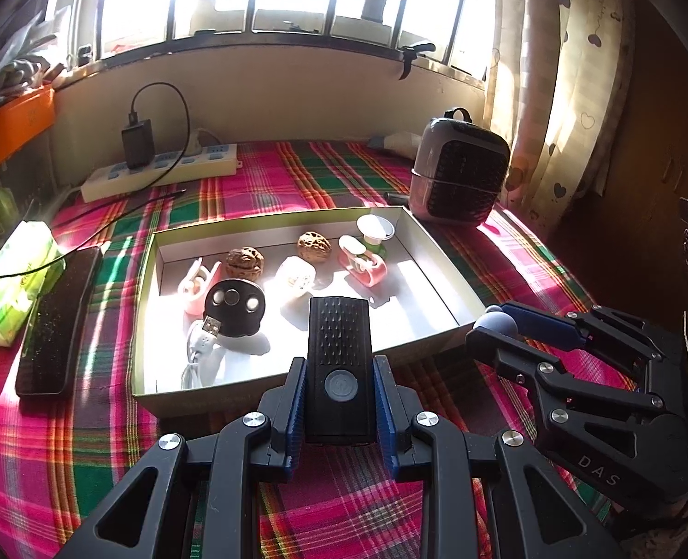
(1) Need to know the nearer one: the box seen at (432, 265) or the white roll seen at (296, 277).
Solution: The white roll.
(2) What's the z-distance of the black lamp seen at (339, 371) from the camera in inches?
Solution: 4.2 inches.
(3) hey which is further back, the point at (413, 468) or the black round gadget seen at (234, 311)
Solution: The black round gadget seen at (234, 311).
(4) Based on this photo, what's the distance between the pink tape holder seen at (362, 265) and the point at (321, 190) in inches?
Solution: 6.8 inches.
